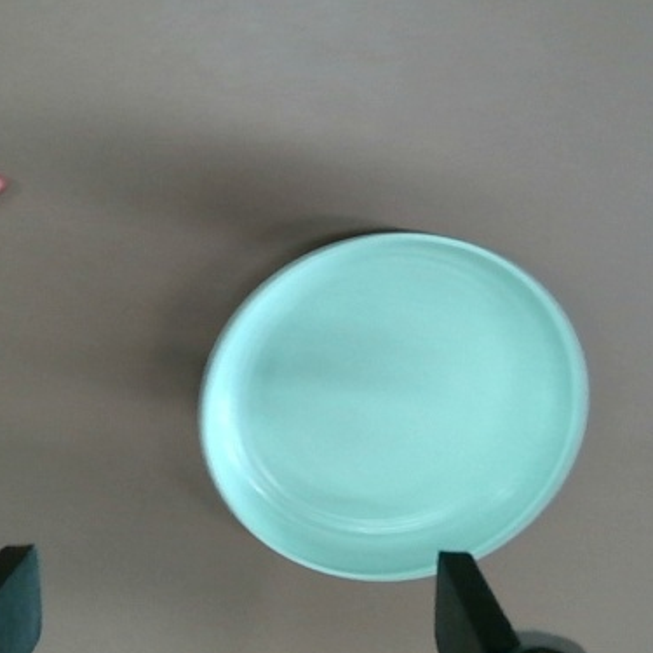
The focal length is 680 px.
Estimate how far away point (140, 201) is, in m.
0.336
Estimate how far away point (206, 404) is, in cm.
34.2
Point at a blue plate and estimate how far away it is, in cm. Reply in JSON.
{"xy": [394, 404], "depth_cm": 36.9}
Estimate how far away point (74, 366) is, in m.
0.363
